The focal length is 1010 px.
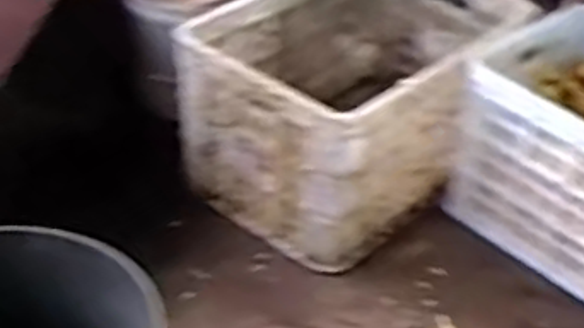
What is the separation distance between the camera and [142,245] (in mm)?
1593

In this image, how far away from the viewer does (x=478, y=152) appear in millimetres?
1553

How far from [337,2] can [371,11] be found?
0.103 meters

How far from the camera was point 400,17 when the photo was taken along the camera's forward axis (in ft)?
6.248

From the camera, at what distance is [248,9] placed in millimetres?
1654

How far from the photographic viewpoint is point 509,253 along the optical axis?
1624 mm

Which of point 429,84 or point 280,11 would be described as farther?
point 280,11

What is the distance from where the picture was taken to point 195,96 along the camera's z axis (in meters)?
1.604

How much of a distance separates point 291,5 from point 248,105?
273 mm

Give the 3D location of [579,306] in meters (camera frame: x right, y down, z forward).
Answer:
(0.449, 0.223, 1.563)

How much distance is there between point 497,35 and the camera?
1.589 metres

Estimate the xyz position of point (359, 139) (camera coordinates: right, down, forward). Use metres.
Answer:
(0.095, -0.035, 1.416)

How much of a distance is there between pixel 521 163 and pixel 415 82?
0.211 meters

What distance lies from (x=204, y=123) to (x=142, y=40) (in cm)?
26.1

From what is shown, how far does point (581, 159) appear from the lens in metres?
1.441

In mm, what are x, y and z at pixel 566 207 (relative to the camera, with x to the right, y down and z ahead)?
(409, 65, 1490)

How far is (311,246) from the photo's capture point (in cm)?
156.5

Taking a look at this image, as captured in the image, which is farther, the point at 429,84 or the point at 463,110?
the point at 463,110

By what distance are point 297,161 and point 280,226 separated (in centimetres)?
17.8

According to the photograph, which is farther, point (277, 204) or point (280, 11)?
point (280, 11)

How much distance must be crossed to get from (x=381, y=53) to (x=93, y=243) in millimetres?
1031
